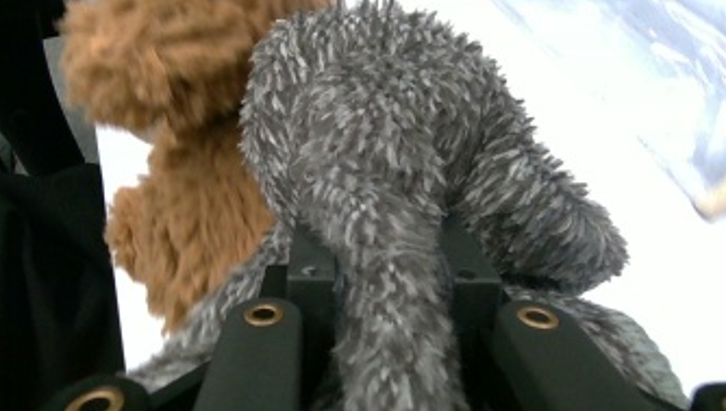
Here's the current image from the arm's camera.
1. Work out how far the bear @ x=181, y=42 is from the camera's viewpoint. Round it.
15 cm
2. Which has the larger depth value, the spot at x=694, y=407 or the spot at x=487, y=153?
the spot at x=487, y=153
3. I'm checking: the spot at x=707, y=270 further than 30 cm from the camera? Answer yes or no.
no
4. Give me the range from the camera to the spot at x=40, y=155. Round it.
50 cm
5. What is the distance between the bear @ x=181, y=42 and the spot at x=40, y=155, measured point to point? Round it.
46 cm
